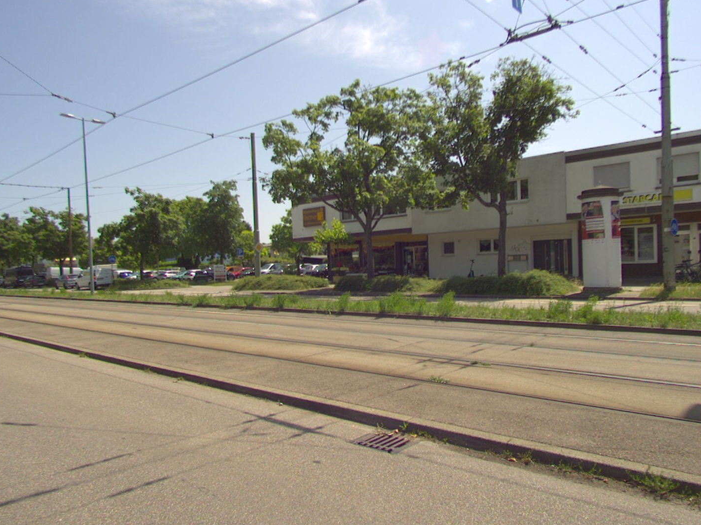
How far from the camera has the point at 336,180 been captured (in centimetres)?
2633

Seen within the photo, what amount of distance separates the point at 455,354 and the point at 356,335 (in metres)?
3.19

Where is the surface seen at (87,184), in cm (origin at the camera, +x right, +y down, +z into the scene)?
(-1517, -437, 2865)

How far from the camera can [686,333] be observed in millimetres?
8801

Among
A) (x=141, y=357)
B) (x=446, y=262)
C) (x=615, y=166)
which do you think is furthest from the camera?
(x=446, y=262)

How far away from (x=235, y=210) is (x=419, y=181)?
27177mm

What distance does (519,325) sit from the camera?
10735 millimetres

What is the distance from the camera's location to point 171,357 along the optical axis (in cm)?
875

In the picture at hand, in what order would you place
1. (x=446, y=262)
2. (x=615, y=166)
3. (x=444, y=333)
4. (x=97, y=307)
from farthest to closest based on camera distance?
(x=446, y=262), (x=615, y=166), (x=97, y=307), (x=444, y=333)

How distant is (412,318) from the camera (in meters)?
12.7

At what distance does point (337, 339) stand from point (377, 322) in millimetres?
2927

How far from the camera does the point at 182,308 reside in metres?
20.0

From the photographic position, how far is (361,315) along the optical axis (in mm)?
13756

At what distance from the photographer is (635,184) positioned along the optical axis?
81.1 ft

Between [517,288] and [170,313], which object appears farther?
[517,288]

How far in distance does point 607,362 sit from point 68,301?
93.8ft

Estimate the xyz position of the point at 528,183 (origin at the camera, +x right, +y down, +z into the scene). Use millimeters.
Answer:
(10124, -4339, 28161)

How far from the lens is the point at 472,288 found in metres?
22.2

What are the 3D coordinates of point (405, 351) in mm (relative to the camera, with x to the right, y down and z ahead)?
(939, 1485, 8437)

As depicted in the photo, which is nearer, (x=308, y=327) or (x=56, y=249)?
(x=308, y=327)

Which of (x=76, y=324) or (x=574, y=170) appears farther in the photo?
(x=574, y=170)

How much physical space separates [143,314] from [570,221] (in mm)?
22230

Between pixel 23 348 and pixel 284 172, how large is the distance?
53.1 feet
